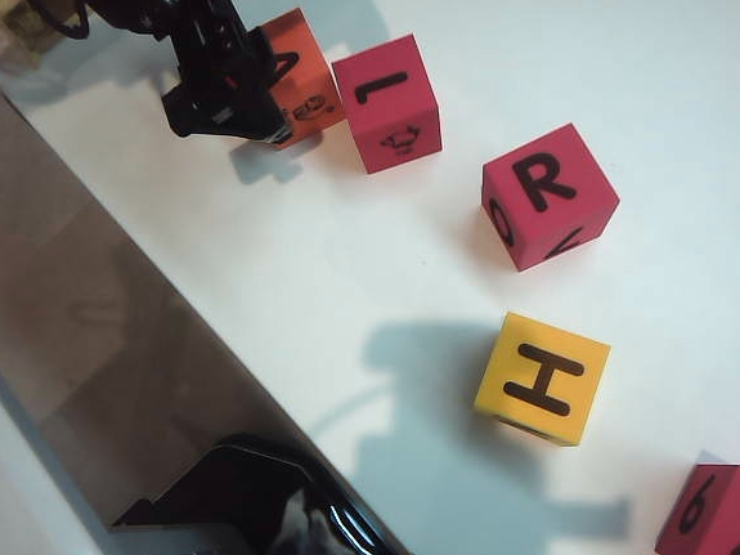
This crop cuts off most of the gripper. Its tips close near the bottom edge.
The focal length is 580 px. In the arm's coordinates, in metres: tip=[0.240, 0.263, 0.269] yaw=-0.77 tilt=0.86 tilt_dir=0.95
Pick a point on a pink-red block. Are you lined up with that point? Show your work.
Pink-red block: pixel (385, 88)
Going straight down, the gripper lands at: (420, 499)
Gap right in the picture ≈ -0.014 m
Gap up in the picture ≈ 0.222 m
Picture right, in the arm's axes = (cos(yaw), sin(yaw)) = (cos(-0.77), sin(-0.77)) = (0.718, -0.696)
Picture up, in the arm's axes = (-sin(yaw), cos(yaw)) = (0.696, 0.718)
Move = gap right * picture right + gap up * picture up = -0.014 * (0.718, -0.696) + 0.222 * (0.696, 0.718) = (0.144, 0.169) m
New position = tip + move = (0.240, 0.263) + (0.144, 0.169) = (0.384, 0.432) m
Distance to move = sqrt(0.144^2 + 0.169^2) = 0.222 m
Lined up (within 0.02 m)? 0.222 >= 0.02, so no
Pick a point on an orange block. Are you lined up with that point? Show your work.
Orange block: pixel (308, 99)
Going straight down, the gripper lands at: (420, 499)
Gap right in the picture ≈ -0.063 m
Gap up in the picture ≈ 0.229 m
Picture right, in the arm's axes = (cos(yaw), sin(yaw)) = (cos(-0.77), sin(-0.77)) = (0.718, -0.696)
Picture up, in the arm's axes = (-sin(yaw), cos(yaw)) = (0.696, 0.718)
Move = gap right * picture right + gap up * picture up = -0.063 * (0.718, -0.696) + 0.229 * (0.696, 0.718) = (0.114, 0.208) m
New position = tip + move = (0.240, 0.263) + (0.114, 0.208) = (0.354, 0.471) m
Distance to move = sqrt(0.114^2 + 0.208^2) = 0.237 m
Lined up (within 0.02 m)? 0.237 >= 0.02, so no
